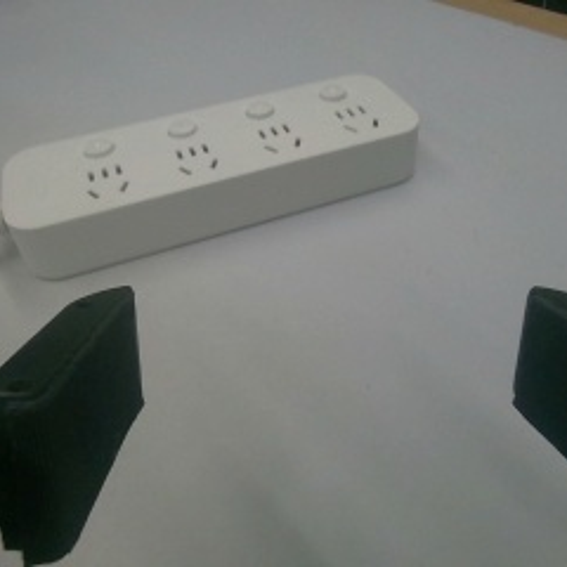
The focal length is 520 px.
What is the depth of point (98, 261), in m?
0.235
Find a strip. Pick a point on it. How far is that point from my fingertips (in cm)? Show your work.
Where the fingertips would meet: at (311, 313), depth ≈ 11.2 cm
Strip: at (213, 171), depth ≈ 23.5 cm
Forward = object depth - fingertip depth = 23.5 - 11.2 = 12.3 cm
Right of the fingertips ≈ -3.5 cm
Down from the fingertips ≈ -5.8 cm
Total distance = √(forward² + right² + down²) = √(12.3² + (-3.5)² + (-5.8)²) = 14.0 cm
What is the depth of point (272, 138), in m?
0.251
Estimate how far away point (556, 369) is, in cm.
8.5
